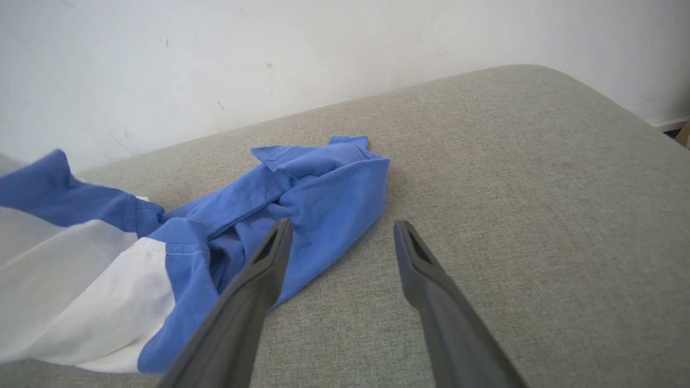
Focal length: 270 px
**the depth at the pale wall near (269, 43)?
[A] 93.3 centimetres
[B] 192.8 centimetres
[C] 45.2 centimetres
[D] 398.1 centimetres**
C

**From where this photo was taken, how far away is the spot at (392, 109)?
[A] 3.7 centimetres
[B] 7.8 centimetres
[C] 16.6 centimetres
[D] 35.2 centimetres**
D

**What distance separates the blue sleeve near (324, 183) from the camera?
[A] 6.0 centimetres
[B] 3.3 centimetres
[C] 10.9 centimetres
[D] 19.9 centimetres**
D

